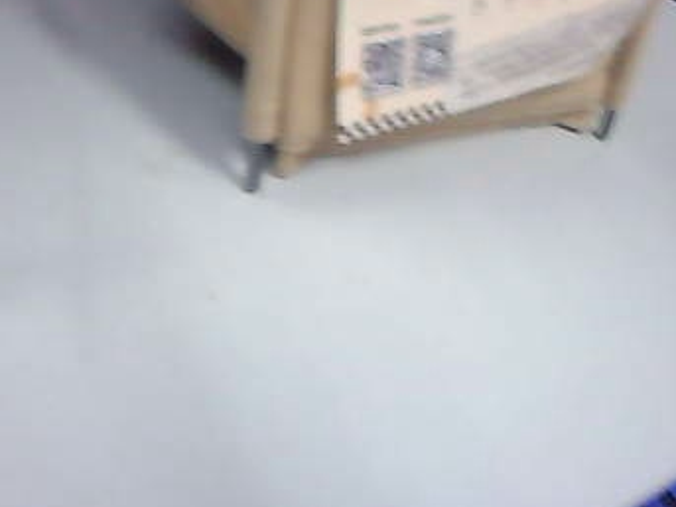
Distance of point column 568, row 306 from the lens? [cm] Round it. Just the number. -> 31
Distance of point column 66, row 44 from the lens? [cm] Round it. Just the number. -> 28
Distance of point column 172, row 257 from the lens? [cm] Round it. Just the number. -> 25
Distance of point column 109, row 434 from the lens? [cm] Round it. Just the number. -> 21
